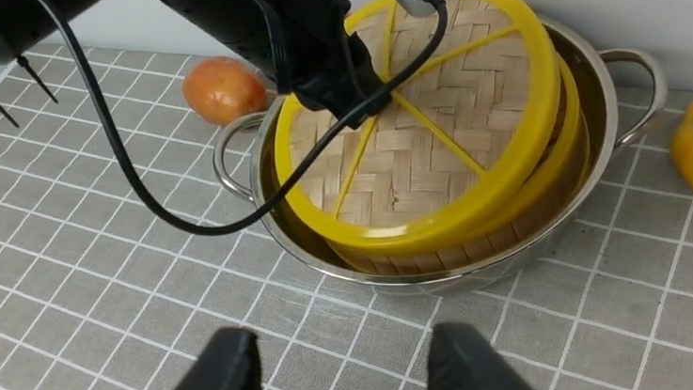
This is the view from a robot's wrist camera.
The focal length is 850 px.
[request] distance from camera to the point at (x=43, y=195) in centimeters? No need to be exact.
[reply] It's 84 cm away.
[request] Estimate how far from the lens the point at (x=402, y=308) is. [centimeters] No need to be exact.
[reply] The point at (x=402, y=308) sits about 64 cm away.
[request] How much distance separates the camera from the point at (x=200, y=22) in centimeters? No need to be exact.
[reply] 44 cm, roughly.
[request] Range to the point at (x=321, y=364) in centimeters? No need to be exact.
[reply] Around 63 cm.
[request] Does the camera see the point at (x=117, y=54) from a shorter distance than the point at (x=310, y=34)?
[reply] no
[request] How far back from the lens is the point at (x=0, y=287) in centimeters? No need to be exact.
[reply] The camera is 77 cm from the point at (x=0, y=287).
[request] Report the point-to-point distance between the point at (x=43, y=195) and the point at (x=200, y=22). [centimeters] No need to be exact.
[reply] approx 46 cm
